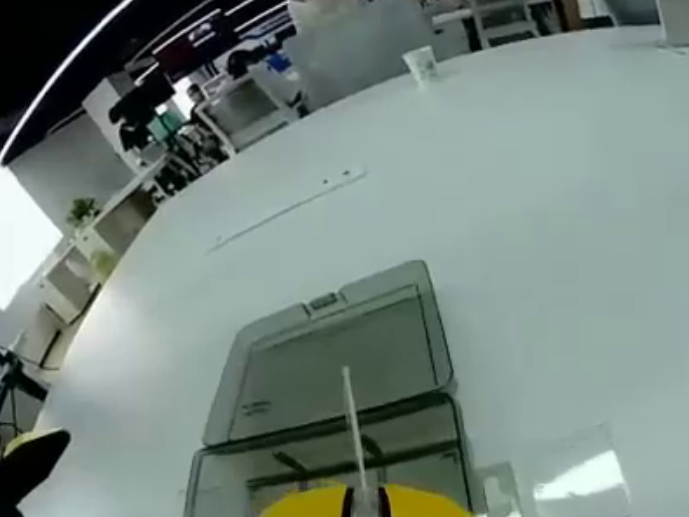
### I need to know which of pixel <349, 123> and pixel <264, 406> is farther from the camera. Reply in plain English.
Pixel <349, 123> lies farther out.

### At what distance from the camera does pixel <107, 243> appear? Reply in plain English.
Approximately 3310 mm.

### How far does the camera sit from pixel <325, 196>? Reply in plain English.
Roughly 504 mm.

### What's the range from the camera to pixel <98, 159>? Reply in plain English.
Around 4689 mm.

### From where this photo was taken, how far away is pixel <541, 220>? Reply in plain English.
I'd say 275 mm.

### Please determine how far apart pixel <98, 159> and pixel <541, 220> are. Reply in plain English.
~6170 mm

